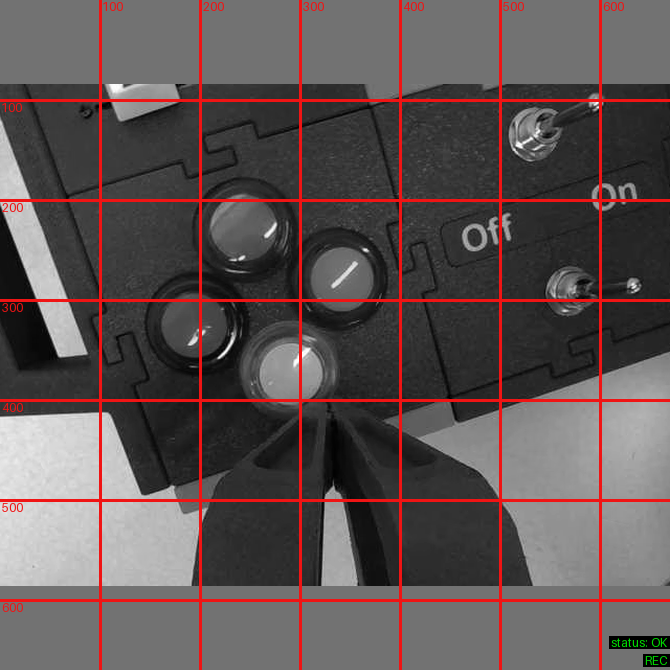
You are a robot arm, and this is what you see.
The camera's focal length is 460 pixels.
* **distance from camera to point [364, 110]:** 15 centimeters
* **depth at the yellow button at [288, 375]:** 14 centimeters
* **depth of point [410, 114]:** 15 centimeters
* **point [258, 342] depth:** 15 centimeters
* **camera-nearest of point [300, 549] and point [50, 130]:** point [300, 549]
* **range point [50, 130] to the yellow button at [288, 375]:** 10 centimeters
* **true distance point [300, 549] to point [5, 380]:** 12 centimeters
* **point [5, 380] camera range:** 14 centimeters
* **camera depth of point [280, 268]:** 14 centimeters
